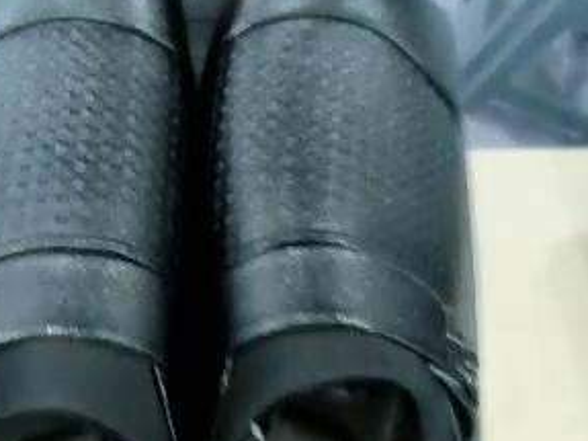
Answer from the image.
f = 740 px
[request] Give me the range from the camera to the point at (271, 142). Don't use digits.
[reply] Nineteen centimetres
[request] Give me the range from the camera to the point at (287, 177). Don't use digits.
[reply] Eighteen centimetres
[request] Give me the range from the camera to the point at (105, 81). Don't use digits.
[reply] Eighteen centimetres
